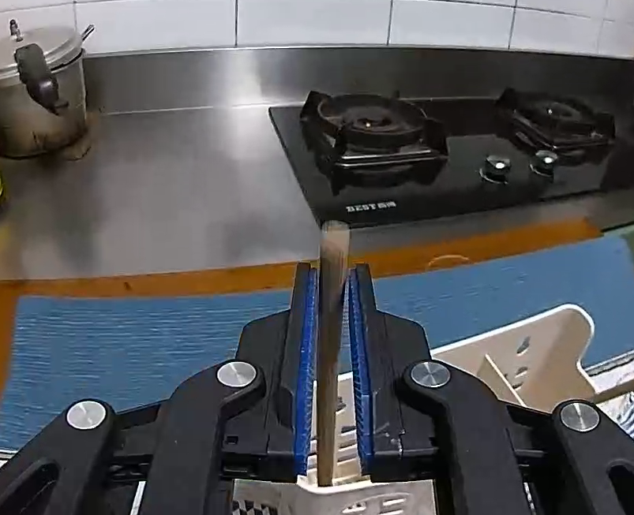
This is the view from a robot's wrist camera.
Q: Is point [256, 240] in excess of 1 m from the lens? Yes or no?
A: No.
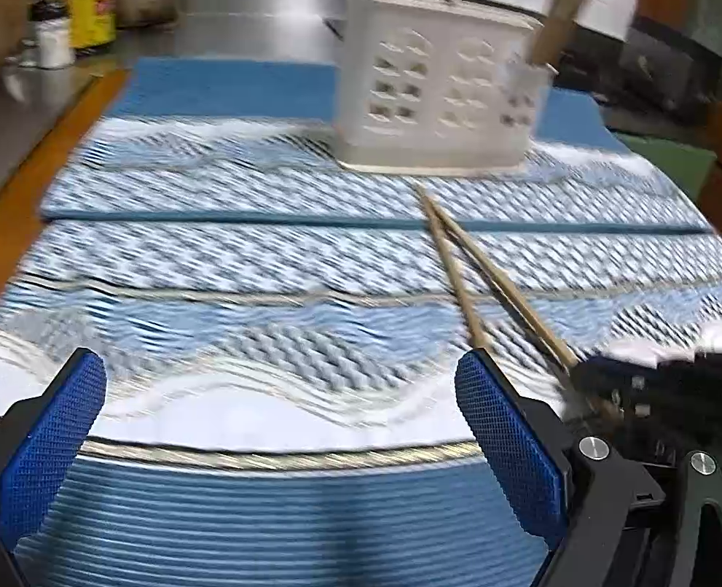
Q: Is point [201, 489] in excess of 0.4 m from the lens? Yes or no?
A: No.
